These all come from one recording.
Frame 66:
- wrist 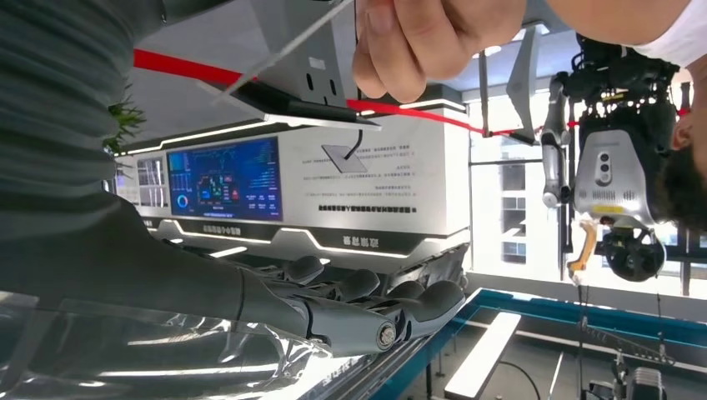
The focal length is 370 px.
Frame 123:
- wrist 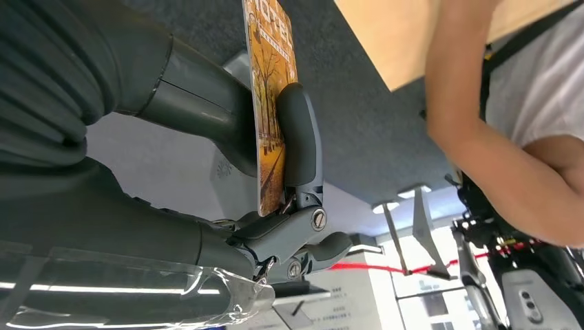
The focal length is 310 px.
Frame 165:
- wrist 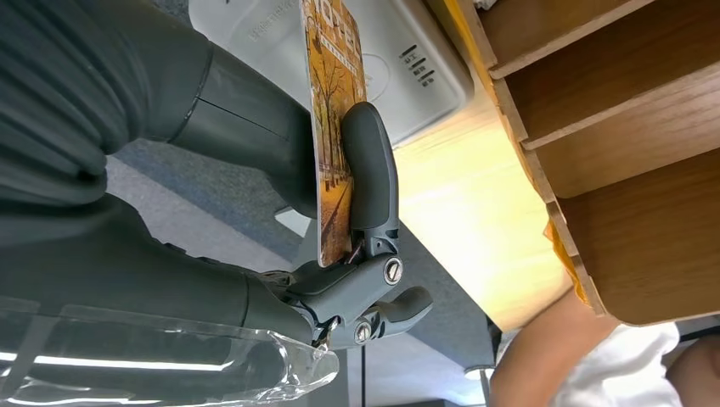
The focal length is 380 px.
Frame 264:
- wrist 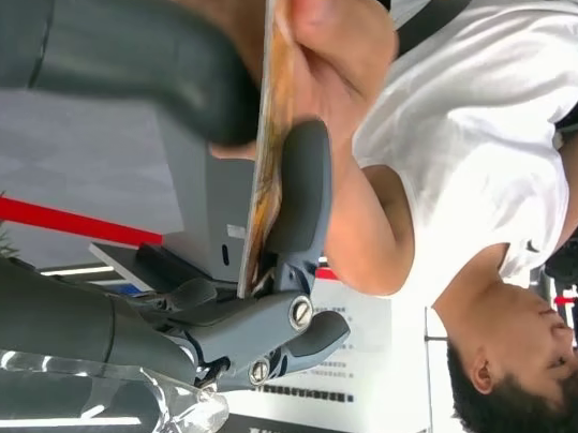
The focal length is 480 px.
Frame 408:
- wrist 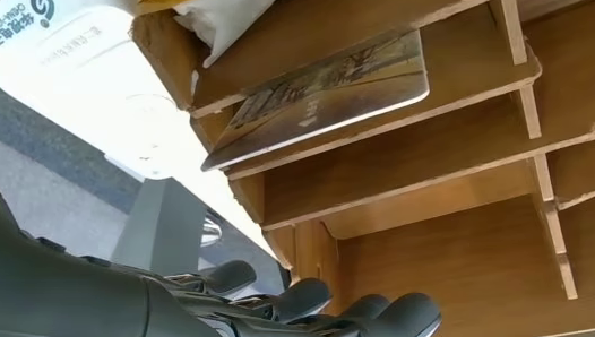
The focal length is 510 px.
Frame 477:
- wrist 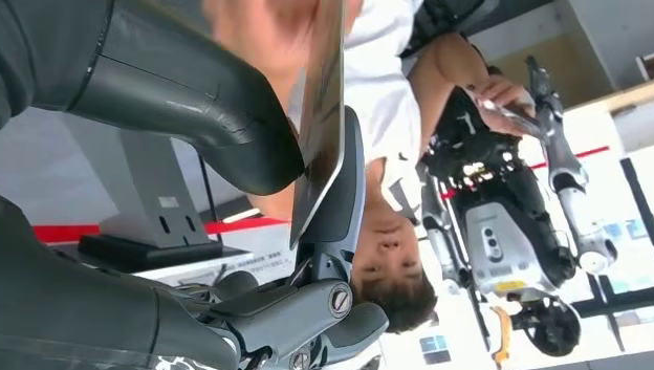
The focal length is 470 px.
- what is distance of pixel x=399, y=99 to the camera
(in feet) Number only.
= 3.1
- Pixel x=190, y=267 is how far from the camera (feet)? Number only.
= 3.3
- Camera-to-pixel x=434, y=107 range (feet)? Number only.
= 3.5
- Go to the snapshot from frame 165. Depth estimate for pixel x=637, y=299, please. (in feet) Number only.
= 0.5
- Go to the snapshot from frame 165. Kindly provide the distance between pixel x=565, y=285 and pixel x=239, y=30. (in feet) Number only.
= 1.5
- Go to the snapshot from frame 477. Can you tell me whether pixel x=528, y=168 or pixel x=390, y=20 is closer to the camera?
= pixel x=390, y=20
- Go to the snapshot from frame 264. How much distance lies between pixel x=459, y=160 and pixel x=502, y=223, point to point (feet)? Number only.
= 0.4
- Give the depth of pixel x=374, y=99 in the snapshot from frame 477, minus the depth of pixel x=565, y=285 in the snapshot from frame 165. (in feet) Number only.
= 1.5
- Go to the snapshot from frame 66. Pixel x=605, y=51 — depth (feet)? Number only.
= 4.6
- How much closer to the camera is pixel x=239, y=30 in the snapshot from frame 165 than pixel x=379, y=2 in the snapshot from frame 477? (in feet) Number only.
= 2.1
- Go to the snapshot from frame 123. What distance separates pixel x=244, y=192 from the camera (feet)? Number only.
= 3.8
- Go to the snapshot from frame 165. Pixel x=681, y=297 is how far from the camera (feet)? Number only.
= 0.4
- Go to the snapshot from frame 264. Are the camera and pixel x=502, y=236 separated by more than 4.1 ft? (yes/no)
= No.
